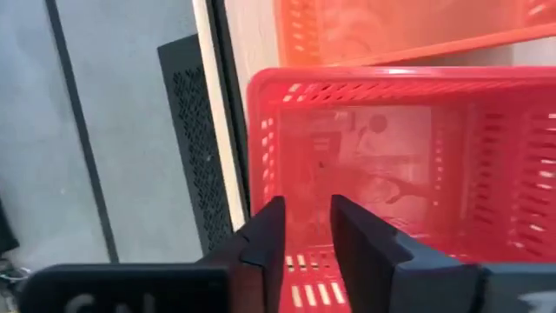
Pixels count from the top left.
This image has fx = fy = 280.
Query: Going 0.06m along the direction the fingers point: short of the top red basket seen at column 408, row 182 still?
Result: yep
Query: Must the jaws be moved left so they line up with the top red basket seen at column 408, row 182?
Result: nope
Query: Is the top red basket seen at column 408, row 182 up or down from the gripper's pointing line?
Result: down
